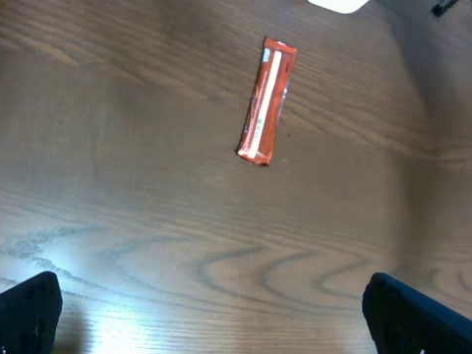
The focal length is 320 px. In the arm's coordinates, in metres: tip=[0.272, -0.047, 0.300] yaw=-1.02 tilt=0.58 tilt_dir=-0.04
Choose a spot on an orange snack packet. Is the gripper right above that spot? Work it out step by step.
Orange snack packet: pixel (257, 147)
Spot straight below the gripper: (121, 208)
Error right in the picture ≈ 0.179 m
Error up in the picture ≈ 0.083 m
Picture right, in the arm's axes = (cos(yaw), sin(yaw)) = (cos(-1.02), sin(-1.02)) = (0.523, -0.852)
Picture up, in the arm's axes = (-sin(yaw), cos(yaw)) = (0.852, 0.523)
Move = error right * picture right + error up * picture up = 0.179 * (0.523, -0.852) + 0.083 * (0.852, 0.523) = (0.164, -0.109) m
Goal = tip + move = (0.272, -0.047) + (0.164, -0.109) = (0.436, -0.156) m
Length of the move = sqrt(0.164^2 + (-0.109)^2) = 0.197 m
Lined up (within 0.02 m)? 0.197 >= 0.02, so no
